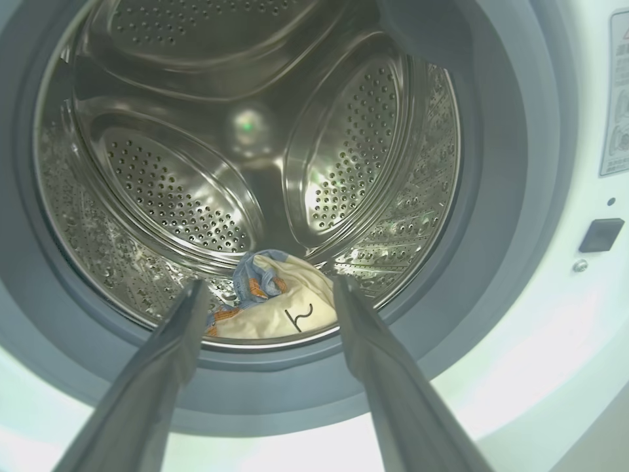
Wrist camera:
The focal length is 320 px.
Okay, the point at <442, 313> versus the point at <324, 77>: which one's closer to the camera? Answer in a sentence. When the point at <442, 313> and the point at <324, 77> are compared by distance to the camera, the closer is the point at <442, 313>.
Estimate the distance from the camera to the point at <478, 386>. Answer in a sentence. From the lens, the point at <478, 386> is about 266 millimeters away.
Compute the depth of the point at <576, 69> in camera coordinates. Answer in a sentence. From where the picture was taken, the point at <576, 69> is about 150 millimeters away.
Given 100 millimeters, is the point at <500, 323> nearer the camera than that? no
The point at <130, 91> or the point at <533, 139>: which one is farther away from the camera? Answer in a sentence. Of the point at <130, 91> and the point at <533, 139>, the one sitting further away is the point at <130, 91>.
